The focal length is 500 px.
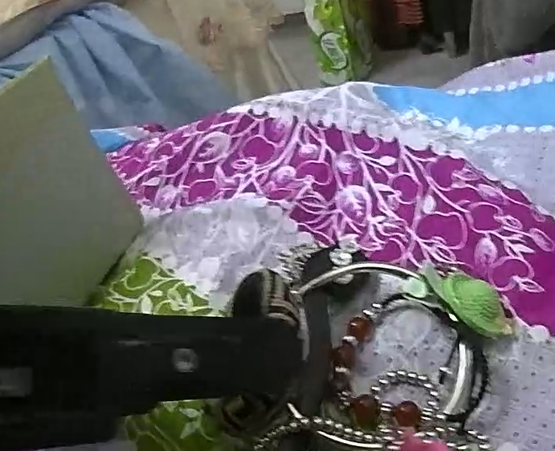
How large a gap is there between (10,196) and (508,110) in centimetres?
24.6

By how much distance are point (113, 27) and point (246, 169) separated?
1.505ft

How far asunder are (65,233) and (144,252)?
0.043 meters

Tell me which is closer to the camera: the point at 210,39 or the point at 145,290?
the point at 145,290

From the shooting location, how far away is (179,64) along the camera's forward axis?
0.643m

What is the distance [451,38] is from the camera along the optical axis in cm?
144.3

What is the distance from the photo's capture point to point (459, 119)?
0.827ft

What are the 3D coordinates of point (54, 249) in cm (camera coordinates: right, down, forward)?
(-10.8, 0.5, 22.1)

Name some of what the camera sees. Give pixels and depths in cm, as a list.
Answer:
- green bag [336,24]: 135.1 cm

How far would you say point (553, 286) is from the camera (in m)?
0.151

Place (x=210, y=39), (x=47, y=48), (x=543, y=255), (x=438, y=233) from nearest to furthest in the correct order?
(x=543, y=255) → (x=438, y=233) → (x=47, y=48) → (x=210, y=39)

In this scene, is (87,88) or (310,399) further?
(87,88)

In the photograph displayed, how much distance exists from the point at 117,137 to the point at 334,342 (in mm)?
353

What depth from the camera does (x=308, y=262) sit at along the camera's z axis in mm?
184

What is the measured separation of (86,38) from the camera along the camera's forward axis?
57.2 centimetres

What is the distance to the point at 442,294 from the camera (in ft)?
0.483

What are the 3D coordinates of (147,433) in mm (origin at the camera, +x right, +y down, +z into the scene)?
(-48, 68, 156)

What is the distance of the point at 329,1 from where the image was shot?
1317 mm
